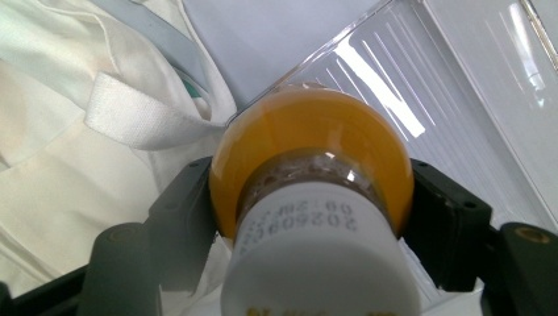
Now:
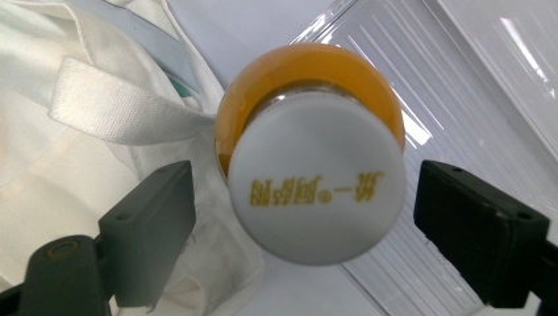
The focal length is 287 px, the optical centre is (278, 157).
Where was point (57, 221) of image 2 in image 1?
[69, 198]
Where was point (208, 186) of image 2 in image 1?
hidden
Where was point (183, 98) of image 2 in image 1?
[194, 99]
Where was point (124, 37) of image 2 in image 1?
[144, 42]
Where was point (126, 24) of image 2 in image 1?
[143, 20]
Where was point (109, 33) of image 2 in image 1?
[132, 40]
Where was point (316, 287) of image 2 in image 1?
hidden
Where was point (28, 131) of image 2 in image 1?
[45, 113]
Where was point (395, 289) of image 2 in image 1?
hidden
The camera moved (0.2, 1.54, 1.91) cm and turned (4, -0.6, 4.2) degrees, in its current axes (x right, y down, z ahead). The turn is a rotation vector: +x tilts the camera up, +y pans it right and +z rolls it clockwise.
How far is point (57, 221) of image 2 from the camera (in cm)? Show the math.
Same point in image 1: (69, 198)
Lens distortion: small
Without the rotation = (69, 198) rotated by (-4, 0.6, -4.2) degrees = (75, 234)
Disparity in x = 75 − 57 = 18 px
Pixels from centre = 75 − 278 = -203 px
Depth = (focal length × move right − pixels from centre × move ahead) / disparity = (287 × 0.2 − (-203) × 1.91) / 18 = (57.4 − (-387.73)) / 18 = 445.13 / 18 = 24.7 cm
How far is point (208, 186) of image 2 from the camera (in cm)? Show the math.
Same point in image 1: hidden, so can't triangulate
Depth by eye ≈ 16.5 cm
